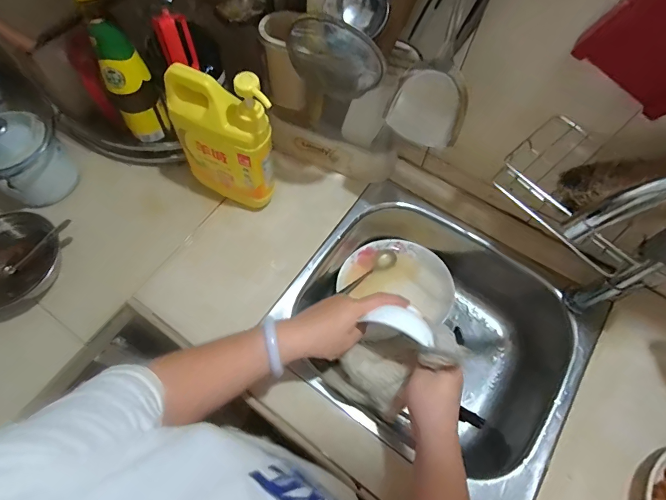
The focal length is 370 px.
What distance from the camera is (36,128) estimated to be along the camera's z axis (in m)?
0.566

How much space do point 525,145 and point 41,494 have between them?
588 millimetres

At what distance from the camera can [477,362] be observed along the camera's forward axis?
27.53 inches

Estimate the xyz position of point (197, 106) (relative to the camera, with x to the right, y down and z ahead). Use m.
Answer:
(-0.180, -0.190, 0.485)

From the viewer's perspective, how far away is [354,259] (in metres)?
0.746

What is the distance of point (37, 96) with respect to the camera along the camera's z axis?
0.613m

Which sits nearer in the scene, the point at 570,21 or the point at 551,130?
the point at 570,21

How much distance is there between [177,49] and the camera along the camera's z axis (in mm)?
545

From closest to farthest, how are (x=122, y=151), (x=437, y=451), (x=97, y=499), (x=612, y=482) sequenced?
1. (x=97, y=499)
2. (x=437, y=451)
3. (x=612, y=482)
4. (x=122, y=151)

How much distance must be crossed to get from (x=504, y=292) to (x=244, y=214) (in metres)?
0.562

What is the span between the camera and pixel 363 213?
66.1 cm

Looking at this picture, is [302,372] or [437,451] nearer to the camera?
[437,451]

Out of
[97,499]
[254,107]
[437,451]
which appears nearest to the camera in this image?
[97,499]

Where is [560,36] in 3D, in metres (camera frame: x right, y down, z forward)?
(0.250, -0.236, 0.431)

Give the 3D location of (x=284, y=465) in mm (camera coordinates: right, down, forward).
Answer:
(-46, 200, 346)

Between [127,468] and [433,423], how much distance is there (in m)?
0.286

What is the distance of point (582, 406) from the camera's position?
54.3cm

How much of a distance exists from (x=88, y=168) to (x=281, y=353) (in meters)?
0.520

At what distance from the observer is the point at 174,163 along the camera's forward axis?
0.680 meters

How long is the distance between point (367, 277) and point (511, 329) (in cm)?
31.3

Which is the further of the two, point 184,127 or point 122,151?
point 122,151

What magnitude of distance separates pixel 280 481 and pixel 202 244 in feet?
1.375

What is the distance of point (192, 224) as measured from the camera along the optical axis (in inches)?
24.75
